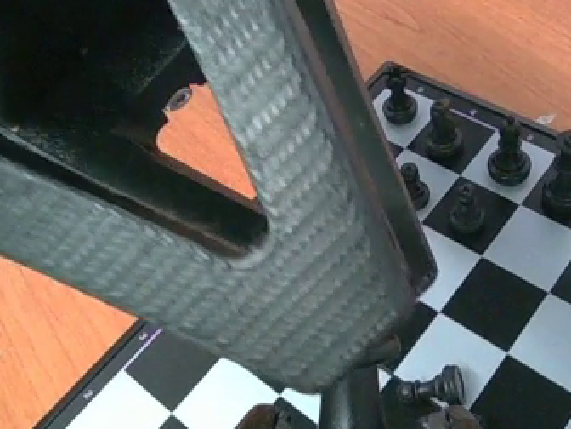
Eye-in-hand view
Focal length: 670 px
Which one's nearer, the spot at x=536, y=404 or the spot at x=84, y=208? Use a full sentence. Checking the spot at x=536, y=404 against the spot at x=84, y=208, the one with less depth is the spot at x=84, y=208.
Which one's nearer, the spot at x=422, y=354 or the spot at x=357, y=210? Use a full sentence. Checking the spot at x=422, y=354 against the spot at x=357, y=210, the one with less depth is the spot at x=357, y=210.
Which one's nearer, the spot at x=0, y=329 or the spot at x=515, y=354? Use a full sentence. Checking the spot at x=0, y=329 against the spot at x=515, y=354, the one with less depth is the spot at x=515, y=354.
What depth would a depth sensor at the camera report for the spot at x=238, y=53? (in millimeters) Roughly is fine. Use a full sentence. The spot at x=238, y=53 is at a depth of 64 millimeters.
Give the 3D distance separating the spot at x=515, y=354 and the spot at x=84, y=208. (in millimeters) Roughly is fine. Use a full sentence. The spot at x=84, y=208 lies at a distance from the spot at x=515, y=354 of about 218 millimeters.
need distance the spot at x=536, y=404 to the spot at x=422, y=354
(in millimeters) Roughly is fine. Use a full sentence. The straight-line distance between the spot at x=536, y=404 and the spot at x=422, y=354 is 46 millimeters.
